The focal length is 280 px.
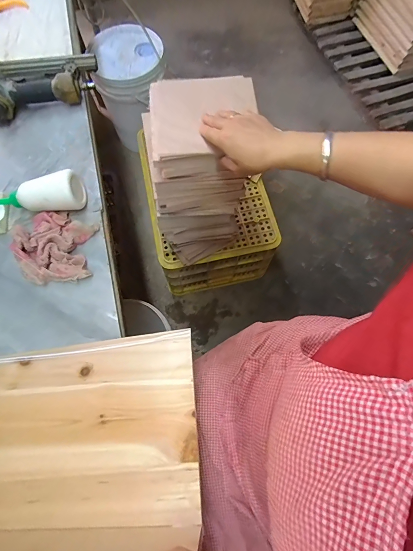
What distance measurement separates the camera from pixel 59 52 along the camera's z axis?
63.4cm

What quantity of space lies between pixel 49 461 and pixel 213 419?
9.21 inches

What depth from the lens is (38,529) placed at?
1.113ft

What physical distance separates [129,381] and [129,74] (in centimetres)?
112.2

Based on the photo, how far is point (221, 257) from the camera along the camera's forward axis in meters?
0.904

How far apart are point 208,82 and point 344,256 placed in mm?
916

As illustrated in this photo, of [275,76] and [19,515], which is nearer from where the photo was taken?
[19,515]

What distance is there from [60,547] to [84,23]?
185.4 centimetres

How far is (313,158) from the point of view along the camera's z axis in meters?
0.373

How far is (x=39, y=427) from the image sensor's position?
0.378 metres

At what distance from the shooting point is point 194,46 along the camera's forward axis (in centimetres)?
157.2

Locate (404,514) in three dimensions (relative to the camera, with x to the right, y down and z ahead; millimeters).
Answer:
(93, 113, 133)

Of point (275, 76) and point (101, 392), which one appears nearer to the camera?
point (101, 392)

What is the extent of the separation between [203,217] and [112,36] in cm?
95.1

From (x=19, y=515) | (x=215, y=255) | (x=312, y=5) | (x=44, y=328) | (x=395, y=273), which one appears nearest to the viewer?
(x=19, y=515)

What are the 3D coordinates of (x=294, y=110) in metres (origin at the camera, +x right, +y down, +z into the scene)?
(0.479, -0.902, 1.538)

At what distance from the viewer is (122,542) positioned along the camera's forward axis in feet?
0.992

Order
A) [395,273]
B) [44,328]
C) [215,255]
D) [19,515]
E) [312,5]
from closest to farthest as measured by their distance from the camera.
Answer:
[19,515], [44,328], [215,255], [395,273], [312,5]

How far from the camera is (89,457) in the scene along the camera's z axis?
0.366 metres

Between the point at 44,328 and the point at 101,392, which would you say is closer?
the point at 101,392

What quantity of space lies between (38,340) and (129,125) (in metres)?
1.074

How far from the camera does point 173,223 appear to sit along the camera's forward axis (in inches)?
26.66

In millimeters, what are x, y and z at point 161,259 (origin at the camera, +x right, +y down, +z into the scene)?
(-141, -51, 891)
